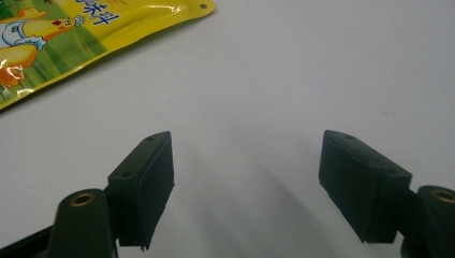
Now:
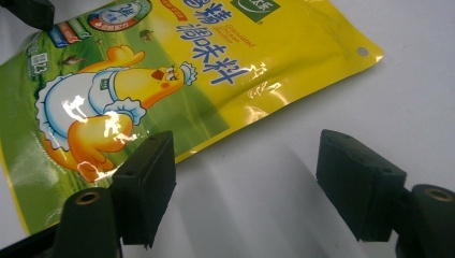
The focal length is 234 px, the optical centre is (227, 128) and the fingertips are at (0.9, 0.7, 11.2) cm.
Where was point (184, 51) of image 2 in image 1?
[77, 9]
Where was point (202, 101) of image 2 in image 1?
[87, 35]
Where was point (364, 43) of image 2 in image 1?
[205, 1]
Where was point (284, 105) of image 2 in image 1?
[145, 36]
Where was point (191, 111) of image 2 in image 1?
[80, 41]
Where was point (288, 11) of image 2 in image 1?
out of view
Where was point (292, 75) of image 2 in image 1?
[151, 19]
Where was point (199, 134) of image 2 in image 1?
[86, 56]
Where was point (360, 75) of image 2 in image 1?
[199, 20]
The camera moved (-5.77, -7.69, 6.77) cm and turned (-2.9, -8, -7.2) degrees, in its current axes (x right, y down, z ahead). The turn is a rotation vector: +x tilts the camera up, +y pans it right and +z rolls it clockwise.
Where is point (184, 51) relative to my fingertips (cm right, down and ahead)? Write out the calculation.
Match in image 1: (77, 9)
Lens distortion: small
Without the rotation = (77, 9) rotated by (2.9, 8, 7.2) degrees = (132, -12)
Shift in y = -12 - 51 = -63 px
Pixels from centre = -12 - 128 = -140 px
Depth = (focal length * move down - pixels from centre * move ahead) / shift = (234 * (-7.69) - (-140) * 6.77) / (-63) = (-1799.46 - (-947.8)) / (-63) = -851.66 / (-63) = 13.5 cm
Right of the camera = (x - centre x) * depth / focal length = (184 - 227) * 13.5 / 234 = -2.5 cm
Down from the camera = (y - centre y) * depth / focal length = (51 - 128) * 13.5 / 234 = -4.4 cm
Offset = (right, down, depth) - fingertips = (-2.5, -4.4, 13.5) - (0.9, 0.7, 11.2) = (-3.4, -5.1, 2.3) cm
If I closed now, would that point be between the fingertips? no
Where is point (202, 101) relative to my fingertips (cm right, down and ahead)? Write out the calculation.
Match in image 1: (87, 35)
Lens distortion: small
Without the rotation = (87, 35) rotated by (2.9, 8, 7.2) degrees = (138, 13)
Shift in y = 13 - 101 = -88 px
Pixels from centre = 13 - 128 = -115 px
Depth = (focal length * move down - pixels from centre * move ahead) / shift = (234 * (-7.69) - (-115) * 6.77) / (-88) = (-1799.46 - (-778.55)) / (-88) = -1020.91 / (-88) = 11.6 cm
Right of the camera = (x - centre x) * depth / focal length = (202 - 227) * 11.6 / 234 = -1.2 cm
Down from the camera = (y - centre y) * depth / focal length = (101 - 128) * 11.6 / 234 = -1.3 cm
Offset = (right, down, depth) - fingertips = (-1.2, -1.3, 11.6) - (0.9, 0.7, 11.2) = (-2.1, -2.0, 0.4) cm
If I closed now, would that point be between the fingertips? maybe
